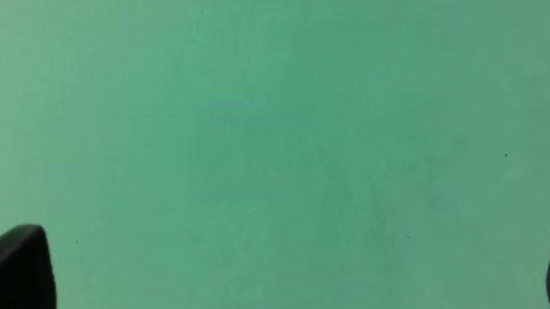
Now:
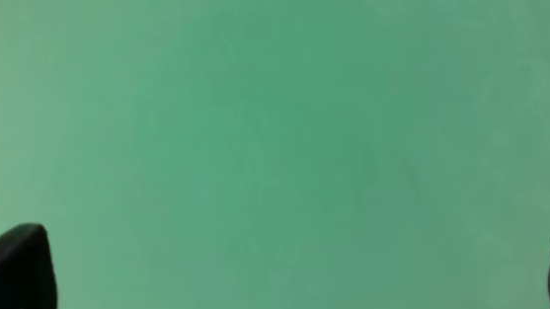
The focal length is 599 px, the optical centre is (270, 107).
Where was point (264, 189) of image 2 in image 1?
[235, 187]
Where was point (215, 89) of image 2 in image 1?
[219, 87]
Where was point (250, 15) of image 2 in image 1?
[271, 35]
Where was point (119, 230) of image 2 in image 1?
[85, 183]
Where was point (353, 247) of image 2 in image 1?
[304, 265]
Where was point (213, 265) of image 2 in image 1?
[165, 241]
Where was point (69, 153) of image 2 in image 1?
[61, 100]
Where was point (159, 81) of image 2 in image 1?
[169, 64]
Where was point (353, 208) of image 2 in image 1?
[314, 230]
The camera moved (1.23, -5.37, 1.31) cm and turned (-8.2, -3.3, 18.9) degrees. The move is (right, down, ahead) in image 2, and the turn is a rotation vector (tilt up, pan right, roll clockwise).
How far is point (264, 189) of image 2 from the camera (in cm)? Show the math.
In image 1: (235, 187)
Lens distortion: small
Corrected for the turn = (235, 187) rotated by (8.2, 3.3, -18.9) degrees = (283, 104)
Disparity in y = 104 - 189 = -85 px
Pixels from centre = 104 - 107 = -3 px
Depth = (focal length × move down - pixels from centre × move ahead) / disparity = (599 × (-5.37) - (-3) × 1.31) / (-85) = (-3216.63 - (-3.93)) / (-85) = -3212.7 / (-85) = 37.8 cm
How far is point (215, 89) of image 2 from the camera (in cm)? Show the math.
In image 1: (219, 87)
Lens distortion: small
Corrected for the turn = (219, 87) rotated by (8.2, 3.3, -18.9) degrees = (235, 14)
Disparity in y = 14 - 89 = -75 px
Pixels from centre = 14 - 107 = -93 px
Depth = (focal length × move down - pixels from centre × move ahead) / disparity = (599 × (-5.37) - (-93) × 1.31) / (-75) = (-3216.63 - (-121.83)) / (-75) = -3094.8 / (-75) = 41.3 cm
